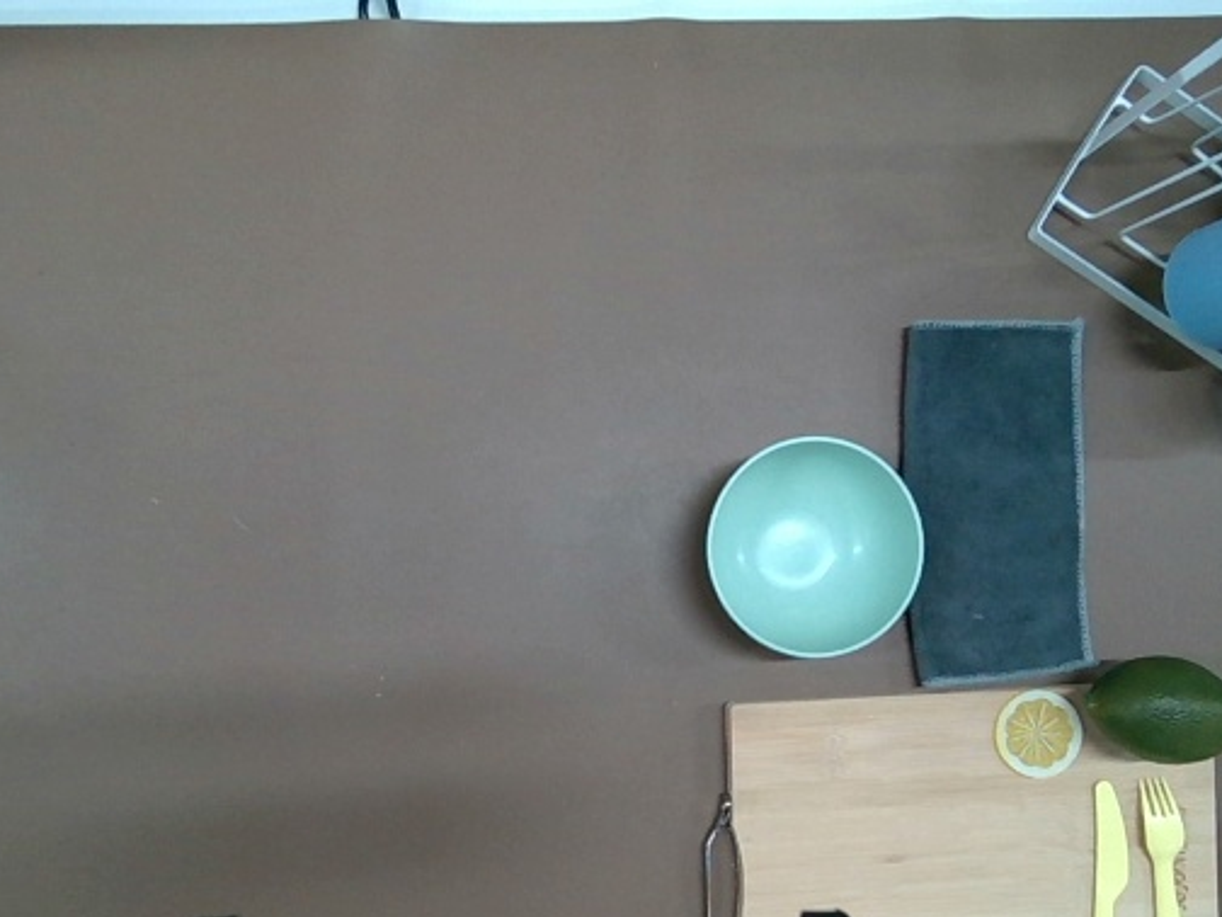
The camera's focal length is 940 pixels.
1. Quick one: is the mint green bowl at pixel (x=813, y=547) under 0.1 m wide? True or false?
False
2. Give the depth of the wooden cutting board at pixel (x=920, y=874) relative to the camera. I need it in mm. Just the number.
613
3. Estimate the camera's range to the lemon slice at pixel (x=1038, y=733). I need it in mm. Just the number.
614
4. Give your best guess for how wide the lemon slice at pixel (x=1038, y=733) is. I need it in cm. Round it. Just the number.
6
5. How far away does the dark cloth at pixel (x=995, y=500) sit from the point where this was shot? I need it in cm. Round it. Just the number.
62
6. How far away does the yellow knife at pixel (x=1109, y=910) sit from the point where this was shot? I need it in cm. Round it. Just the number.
62
